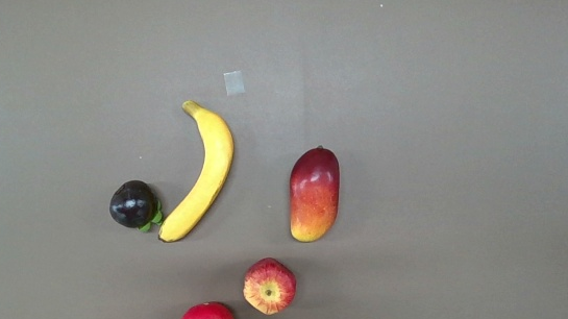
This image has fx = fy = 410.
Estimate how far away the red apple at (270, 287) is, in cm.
52.6
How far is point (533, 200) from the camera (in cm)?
54.3
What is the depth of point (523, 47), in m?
0.519
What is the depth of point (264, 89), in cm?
53.8
